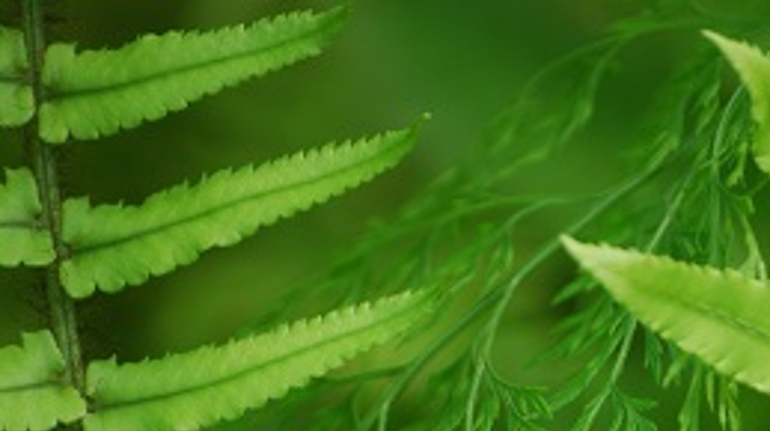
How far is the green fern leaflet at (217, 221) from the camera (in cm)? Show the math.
Endpoints: (61, 221), (412, 146)
Physical size ≈ 5.0 cm
Size in pixels = √((412 − 61)² + (221 − 146)²) = 359 px
Focal length ≈ 9840 px
Distance from the camera = focal length × physical size / size in pixels = 9840 × 5.0 / 359 = 137.0 cm
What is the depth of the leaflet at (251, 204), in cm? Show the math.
Endpoints: (61, 229), (405, 155)
Physical size ≈ 4.9 cm
Size in pixels = √((405 − 61)² + (229 − 155)²) = 352 px
Distance from the camera = focal length × physical size / size in pixels = 9840 × 4.9 / 352 = 137.0 cm
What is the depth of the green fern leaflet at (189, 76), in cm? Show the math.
Endpoints: (42, 72), (333, 31)
Physical size ≈ 4.3 cm
Size in pixels = √((333 − 42)² + (72 − 31)²) = 294 px
Distance from the camera = focal length × physical size / size in pixels = 9840 × 4.3 / 294 = 143.9 cm
